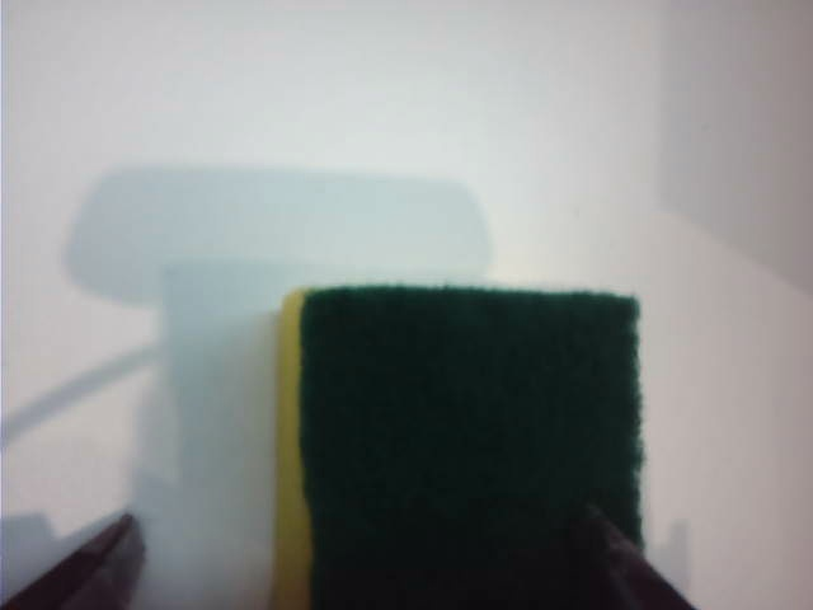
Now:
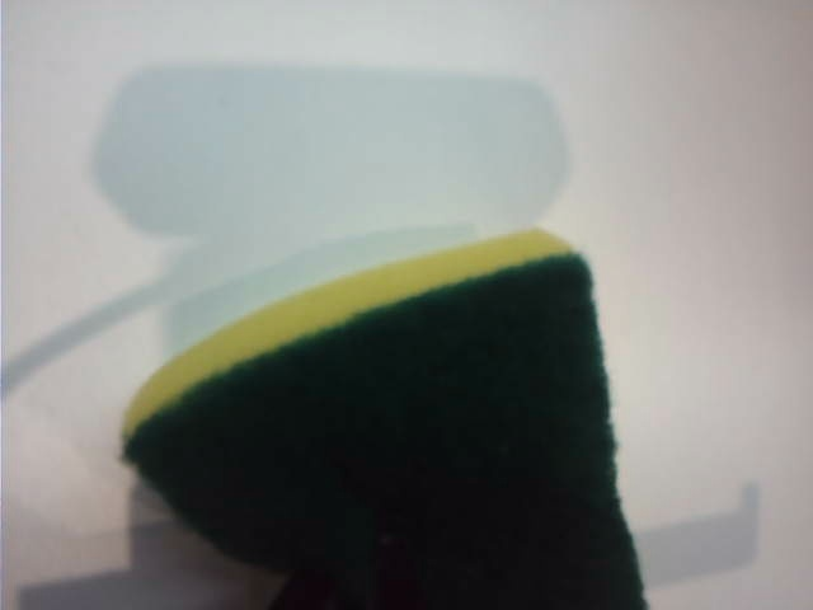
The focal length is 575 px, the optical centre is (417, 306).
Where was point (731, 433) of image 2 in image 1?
out of view
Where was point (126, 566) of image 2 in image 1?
out of view
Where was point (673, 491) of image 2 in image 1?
out of view
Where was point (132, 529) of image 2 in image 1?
out of view
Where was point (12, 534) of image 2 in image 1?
out of view
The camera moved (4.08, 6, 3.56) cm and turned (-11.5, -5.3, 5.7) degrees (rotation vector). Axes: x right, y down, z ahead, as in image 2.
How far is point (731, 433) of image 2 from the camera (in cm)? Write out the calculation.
In image 1: out of view, so can't triangulate
Depth ≈ 12.9 cm
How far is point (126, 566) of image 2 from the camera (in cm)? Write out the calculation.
In image 1: out of view, so can't triangulate
Depth ≈ 9.5 cm
